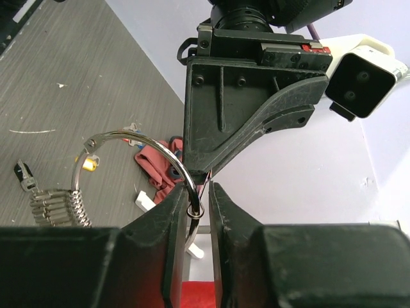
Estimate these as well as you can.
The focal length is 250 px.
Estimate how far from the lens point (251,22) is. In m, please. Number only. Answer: 0.205
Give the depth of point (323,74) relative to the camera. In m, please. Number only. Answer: 0.176
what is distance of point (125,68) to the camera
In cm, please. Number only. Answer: 69.7
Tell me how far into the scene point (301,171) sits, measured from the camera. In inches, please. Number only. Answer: 33.7
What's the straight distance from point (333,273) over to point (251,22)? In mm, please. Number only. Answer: 215
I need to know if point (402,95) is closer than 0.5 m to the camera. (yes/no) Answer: no
